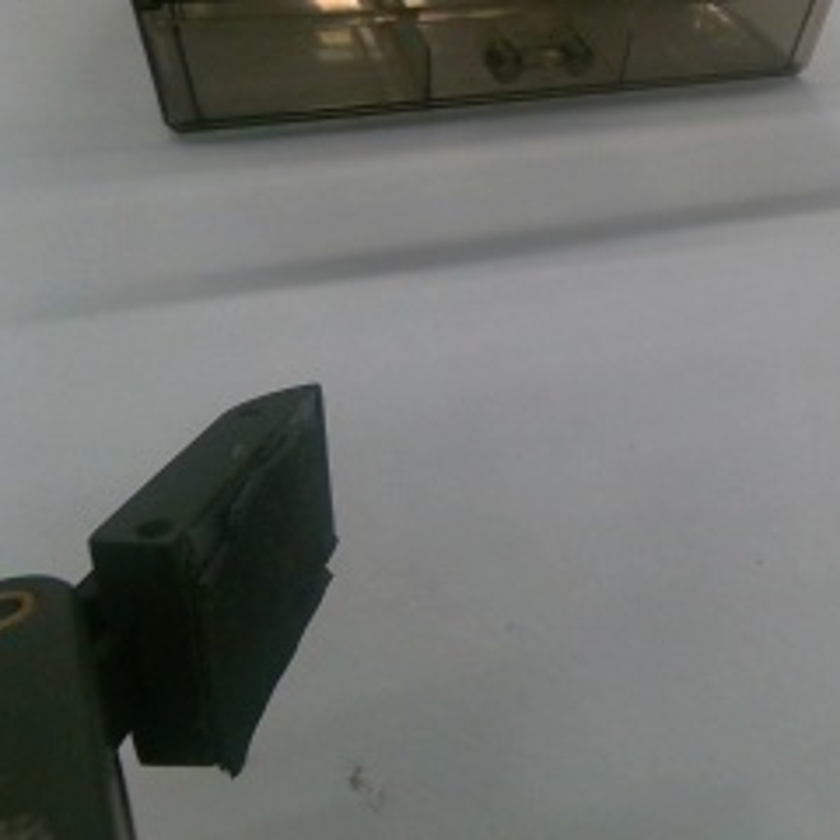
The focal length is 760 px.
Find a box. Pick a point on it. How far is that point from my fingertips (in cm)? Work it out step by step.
Where the fingertips would meet: pixel (603, 433), depth: about 11.2 cm
Box: pixel (477, 54), depth: about 24.6 cm
Forward = object depth - fingertip depth = 24.6 - 11.2 = 13.4 cm
Right of the fingertips: about -2.9 cm
Down from the fingertips: about -12.1 cm
Distance = sqrt(forward^2 + right^2 + down^2) = sqrt(13.4^2 + (-2.9)^2 + (-12.1)^2) = 18.3 cm
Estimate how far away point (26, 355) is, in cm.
17.8
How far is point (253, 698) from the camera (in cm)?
7.7
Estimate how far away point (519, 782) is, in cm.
12.9
